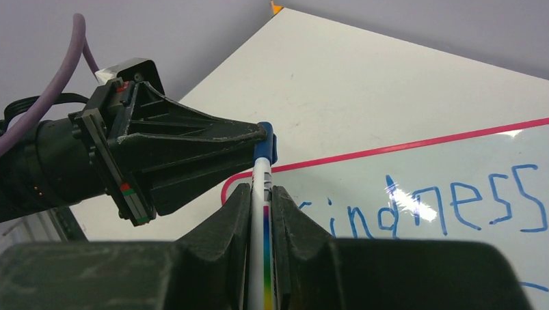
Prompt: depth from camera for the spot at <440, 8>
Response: approximately 0.529 m

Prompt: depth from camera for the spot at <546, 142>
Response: approximately 0.270 m

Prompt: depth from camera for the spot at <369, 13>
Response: approximately 0.640 m

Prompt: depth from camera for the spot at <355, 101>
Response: approximately 0.558 m

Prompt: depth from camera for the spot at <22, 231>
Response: approximately 0.586 m

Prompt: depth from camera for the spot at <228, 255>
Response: approximately 0.061 m

